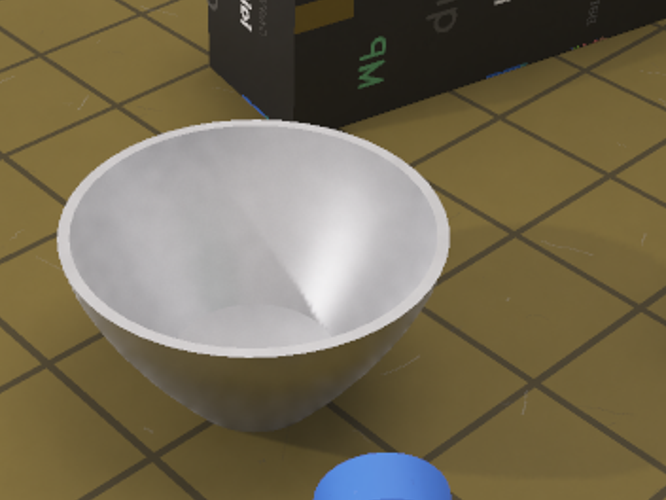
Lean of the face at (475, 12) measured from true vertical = 0°
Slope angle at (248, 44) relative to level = 90°
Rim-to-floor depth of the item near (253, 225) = 45 mm
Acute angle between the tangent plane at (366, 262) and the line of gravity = 30°
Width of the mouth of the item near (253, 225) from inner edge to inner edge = 91 mm
